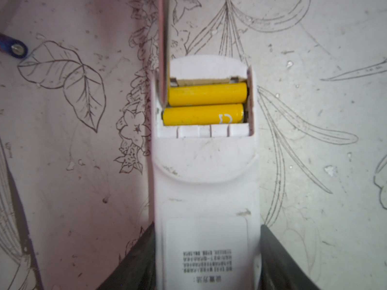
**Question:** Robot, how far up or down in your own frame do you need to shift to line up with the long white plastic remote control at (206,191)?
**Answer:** up 3.1 cm

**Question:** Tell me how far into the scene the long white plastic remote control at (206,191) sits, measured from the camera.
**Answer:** 8.1 cm

